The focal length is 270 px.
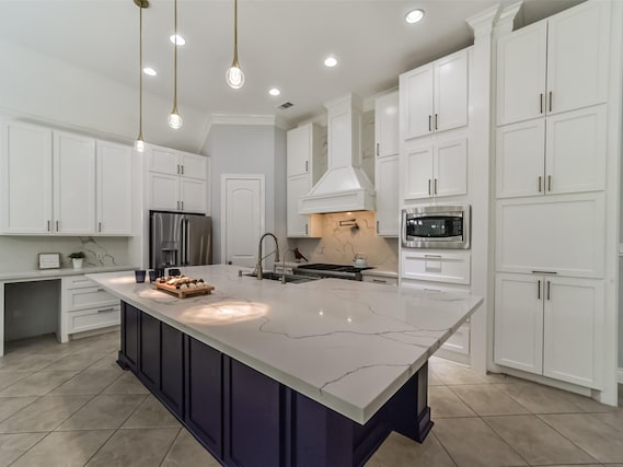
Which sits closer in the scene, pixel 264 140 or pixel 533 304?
pixel 533 304

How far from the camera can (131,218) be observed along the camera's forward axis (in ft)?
12.2

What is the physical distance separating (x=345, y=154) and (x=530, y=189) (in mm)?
2064

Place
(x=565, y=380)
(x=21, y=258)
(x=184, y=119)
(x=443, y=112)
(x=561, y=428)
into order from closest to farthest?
(x=561, y=428) → (x=565, y=380) → (x=443, y=112) → (x=21, y=258) → (x=184, y=119)

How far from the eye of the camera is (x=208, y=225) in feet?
13.4

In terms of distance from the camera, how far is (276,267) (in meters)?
4.06

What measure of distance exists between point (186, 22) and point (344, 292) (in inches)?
104

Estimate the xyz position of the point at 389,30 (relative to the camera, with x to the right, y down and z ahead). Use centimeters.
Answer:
(71, -186, 249)

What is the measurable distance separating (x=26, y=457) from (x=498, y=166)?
382 centimetres

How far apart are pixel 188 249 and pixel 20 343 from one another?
6.75 ft

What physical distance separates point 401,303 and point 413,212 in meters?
1.59

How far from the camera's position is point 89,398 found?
6.74ft

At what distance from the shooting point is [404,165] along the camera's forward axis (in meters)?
2.90

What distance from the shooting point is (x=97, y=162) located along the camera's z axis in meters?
3.43

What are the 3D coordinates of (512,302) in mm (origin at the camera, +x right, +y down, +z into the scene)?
(1713, 587, 2345)

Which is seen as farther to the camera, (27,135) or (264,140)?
(264,140)

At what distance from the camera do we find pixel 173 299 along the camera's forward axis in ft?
5.04

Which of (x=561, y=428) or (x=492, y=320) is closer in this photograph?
(x=561, y=428)

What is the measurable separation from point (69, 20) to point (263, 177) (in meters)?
2.52

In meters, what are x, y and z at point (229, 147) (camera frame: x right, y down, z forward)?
(-1.28, -1.34, 4.20)

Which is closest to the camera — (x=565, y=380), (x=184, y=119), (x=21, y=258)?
(x=565, y=380)

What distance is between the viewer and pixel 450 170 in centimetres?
262

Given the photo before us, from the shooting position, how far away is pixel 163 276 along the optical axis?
2108 mm
